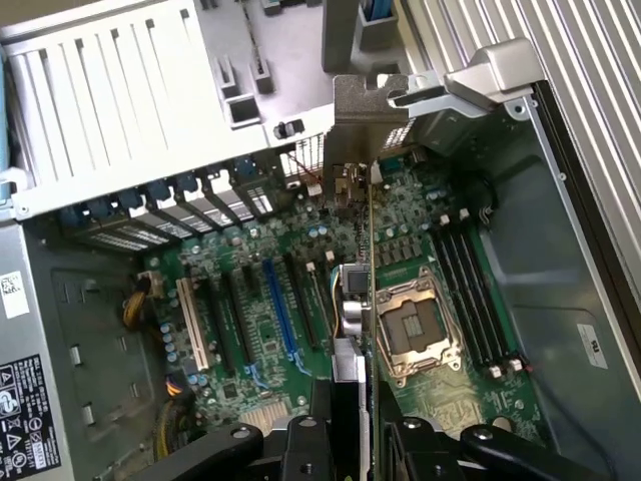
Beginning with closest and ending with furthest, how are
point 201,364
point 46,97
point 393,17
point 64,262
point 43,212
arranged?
point 43,212, point 64,262, point 201,364, point 393,17, point 46,97

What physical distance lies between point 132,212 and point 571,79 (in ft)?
1.548

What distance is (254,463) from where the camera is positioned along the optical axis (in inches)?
3.83

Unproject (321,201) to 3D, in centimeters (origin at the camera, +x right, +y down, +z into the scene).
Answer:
(0.1, -4.3, 39.2)

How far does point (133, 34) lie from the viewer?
44.1 cm

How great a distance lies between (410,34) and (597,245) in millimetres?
317

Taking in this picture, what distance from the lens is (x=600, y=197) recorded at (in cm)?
42.0

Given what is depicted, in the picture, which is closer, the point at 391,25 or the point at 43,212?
the point at 43,212

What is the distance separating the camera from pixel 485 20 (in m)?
0.440

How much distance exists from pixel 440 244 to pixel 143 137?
0.331 metres

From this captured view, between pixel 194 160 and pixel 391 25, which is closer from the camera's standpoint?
pixel 194 160

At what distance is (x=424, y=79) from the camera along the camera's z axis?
0.266 meters

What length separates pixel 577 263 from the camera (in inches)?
9.83

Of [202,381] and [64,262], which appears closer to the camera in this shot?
[64,262]

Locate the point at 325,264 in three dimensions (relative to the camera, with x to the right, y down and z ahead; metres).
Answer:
(0.005, 0.018, 0.377)

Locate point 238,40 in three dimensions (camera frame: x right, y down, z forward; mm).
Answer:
(-87, -220, 421)

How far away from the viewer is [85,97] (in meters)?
0.429

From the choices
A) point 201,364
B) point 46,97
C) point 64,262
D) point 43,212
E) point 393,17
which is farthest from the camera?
point 46,97

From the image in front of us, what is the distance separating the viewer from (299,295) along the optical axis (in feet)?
1.241

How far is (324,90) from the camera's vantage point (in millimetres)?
419

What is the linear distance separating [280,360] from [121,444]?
0.477 ft

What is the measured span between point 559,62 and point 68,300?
53.0cm

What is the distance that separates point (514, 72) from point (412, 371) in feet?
0.852
